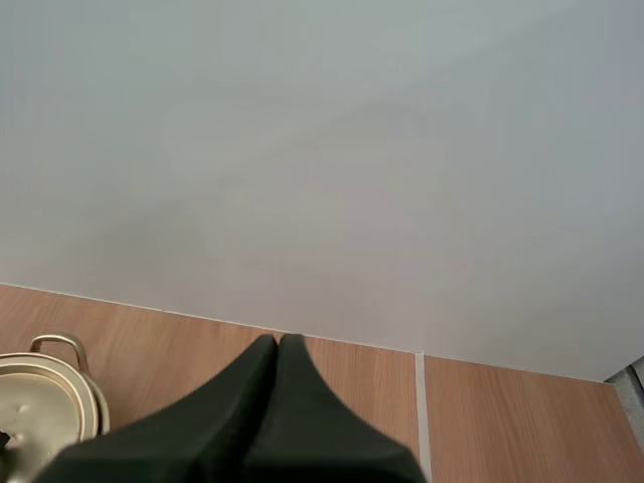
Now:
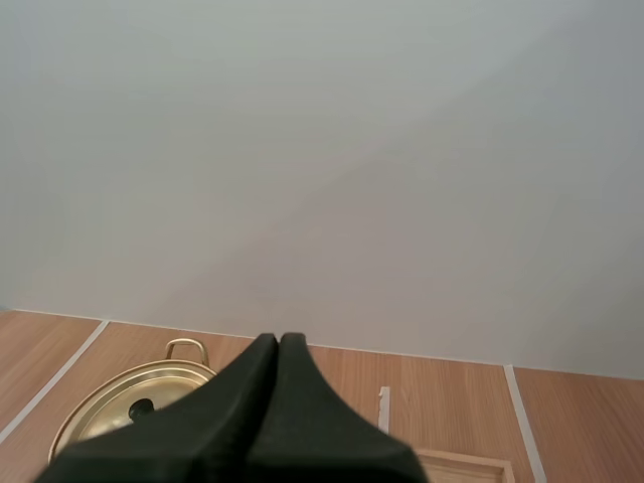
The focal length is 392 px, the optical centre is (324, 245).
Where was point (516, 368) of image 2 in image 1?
[427, 357]
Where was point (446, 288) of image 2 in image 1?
[364, 286]
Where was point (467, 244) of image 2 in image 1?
[391, 249]
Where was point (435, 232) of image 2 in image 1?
[356, 235]
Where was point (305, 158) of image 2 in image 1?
[198, 136]
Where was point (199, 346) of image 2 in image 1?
[73, 344]
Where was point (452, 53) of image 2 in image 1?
[397, 31]
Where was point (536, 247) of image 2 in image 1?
[465, 260]
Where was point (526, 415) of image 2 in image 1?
[426, 409]
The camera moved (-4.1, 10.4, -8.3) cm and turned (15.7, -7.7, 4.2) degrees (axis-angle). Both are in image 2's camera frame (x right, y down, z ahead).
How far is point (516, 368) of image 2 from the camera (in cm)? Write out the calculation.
Same point in image 1: (427, 357)
Lens distortion: small
Corrected for the turn = (427, 357) rotated by (-15.7, 7.7, -4.2) degrees = (518, 485)
Disparity in y = 485 − 368 = 117 px
Pixels from centre = 485 − 245 = 240 px
Depth = (focal length × move down − pixels from centre × move ahead) ÷ disparity = (392 × 10.4 − 240 × (-8.3)) ÷ 117 = (4076.8 − (-1992)) ÷ 117 = 6068.8 ÷ 117 = 51.9 cm
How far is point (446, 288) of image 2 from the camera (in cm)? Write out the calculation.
Same point in image 1: (364, 286)
Lens distortion: small
Corrected for the turn = (364, 286) rotated by (-15.7, 7.7, -4.2) degrees = (431, 398)
Disparity in y = 398 − 288 = 110 px
Pixels from centre = 398 − 245 = 153 px
Depth = (focal length × move down − pixels from centre × move ahead) ÷ disparity = (392 × 10.4 − 153 × (-8.3)) ÷ 110 = (4076.8 − (-1269.9)) ÷ 110 = 5346.7 ÷ 110 = 48.6 cm
